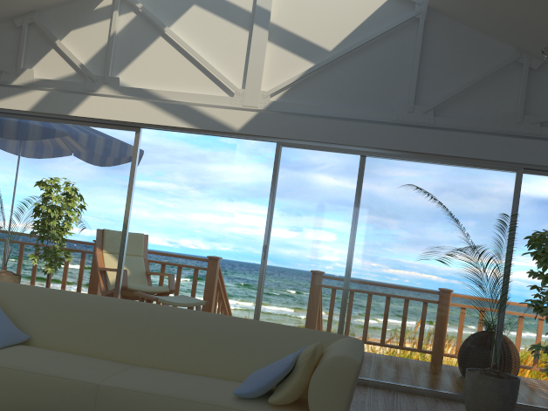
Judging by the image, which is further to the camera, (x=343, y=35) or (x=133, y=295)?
(x=133, y=295)

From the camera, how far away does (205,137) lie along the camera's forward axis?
13.5 metres

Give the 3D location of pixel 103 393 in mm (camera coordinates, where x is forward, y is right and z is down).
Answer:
(3667, -821, 903)

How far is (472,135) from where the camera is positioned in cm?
650

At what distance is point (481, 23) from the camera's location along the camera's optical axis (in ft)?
21.0

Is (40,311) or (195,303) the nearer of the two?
(40,311)

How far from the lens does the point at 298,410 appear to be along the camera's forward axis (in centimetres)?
368

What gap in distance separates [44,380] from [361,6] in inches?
175

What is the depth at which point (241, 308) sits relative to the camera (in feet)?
43.9

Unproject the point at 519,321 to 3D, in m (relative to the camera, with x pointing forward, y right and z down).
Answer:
(6.48, 2.02, 0.96)

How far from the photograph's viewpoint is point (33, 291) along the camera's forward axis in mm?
4562

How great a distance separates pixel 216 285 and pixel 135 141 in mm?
2494

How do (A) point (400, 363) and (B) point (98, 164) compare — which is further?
(B) point (98, 164)

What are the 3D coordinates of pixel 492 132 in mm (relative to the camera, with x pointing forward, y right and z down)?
(6503, 1796, -602)

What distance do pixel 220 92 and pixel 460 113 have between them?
6.83 ft

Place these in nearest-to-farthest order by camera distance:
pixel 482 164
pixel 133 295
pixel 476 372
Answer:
pixel 476 372 < pixel 482 164 < pixel 133 295

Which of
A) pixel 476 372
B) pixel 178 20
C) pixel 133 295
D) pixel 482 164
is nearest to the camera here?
pixel 476 372

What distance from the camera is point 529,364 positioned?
6452mm

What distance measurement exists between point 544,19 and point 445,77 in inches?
44.0

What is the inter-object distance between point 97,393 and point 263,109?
3.65 m

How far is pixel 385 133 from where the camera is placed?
260 inches

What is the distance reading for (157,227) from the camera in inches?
525

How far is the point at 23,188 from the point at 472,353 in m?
4.29
